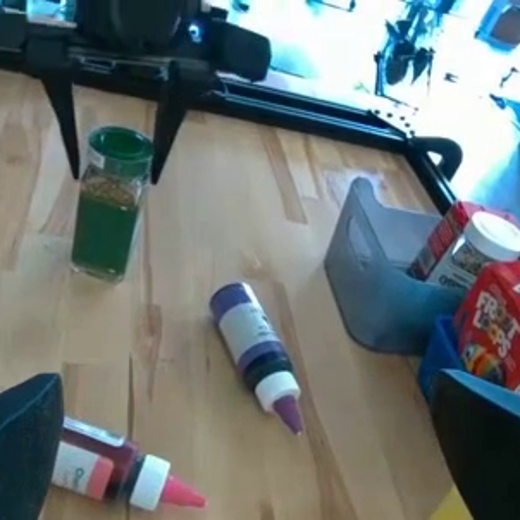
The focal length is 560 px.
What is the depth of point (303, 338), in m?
0.45
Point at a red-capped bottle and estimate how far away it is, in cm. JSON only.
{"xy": [102, 465], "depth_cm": 29.0}
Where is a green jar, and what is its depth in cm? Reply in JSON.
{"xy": [121, 148], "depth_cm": 37.0}
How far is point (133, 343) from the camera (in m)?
0.40
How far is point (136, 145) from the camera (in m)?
0.38
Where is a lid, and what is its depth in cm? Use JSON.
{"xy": [496, 238], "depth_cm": 40.2}
